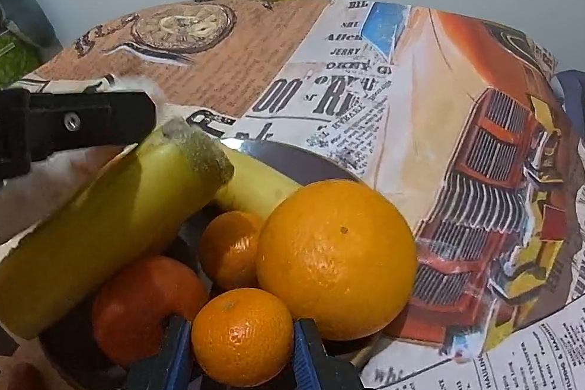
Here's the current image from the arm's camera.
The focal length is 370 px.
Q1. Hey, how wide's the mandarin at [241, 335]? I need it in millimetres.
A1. 31 mm

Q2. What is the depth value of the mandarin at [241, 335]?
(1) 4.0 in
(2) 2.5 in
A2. 1

